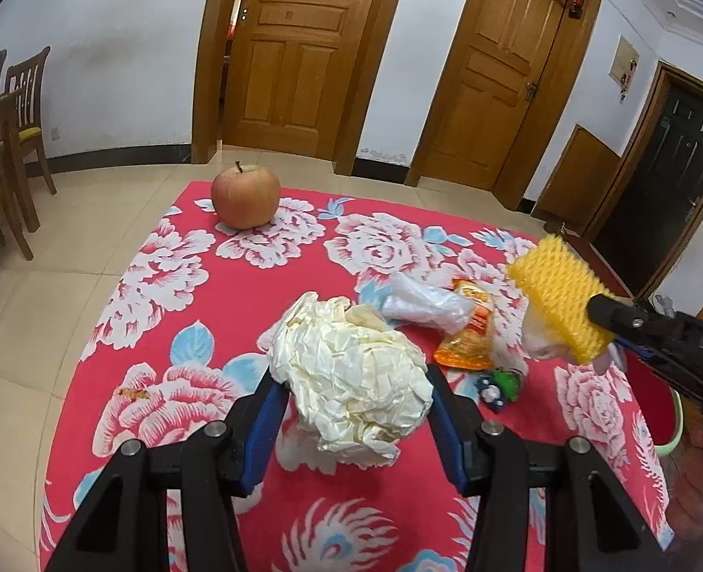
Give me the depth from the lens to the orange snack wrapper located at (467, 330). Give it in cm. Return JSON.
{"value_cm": 22.9}
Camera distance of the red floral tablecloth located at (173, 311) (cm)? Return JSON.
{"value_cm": 20.5}
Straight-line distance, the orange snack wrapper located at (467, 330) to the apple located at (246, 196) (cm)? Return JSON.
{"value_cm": 22.4}
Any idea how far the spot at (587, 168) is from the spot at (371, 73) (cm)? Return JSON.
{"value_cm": 188.4}
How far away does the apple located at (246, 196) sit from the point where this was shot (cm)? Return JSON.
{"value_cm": 26.2}
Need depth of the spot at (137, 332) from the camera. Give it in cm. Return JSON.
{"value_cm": 18.3}
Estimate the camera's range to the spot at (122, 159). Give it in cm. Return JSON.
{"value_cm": 139.6}
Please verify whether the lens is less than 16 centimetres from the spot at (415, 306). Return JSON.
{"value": false}
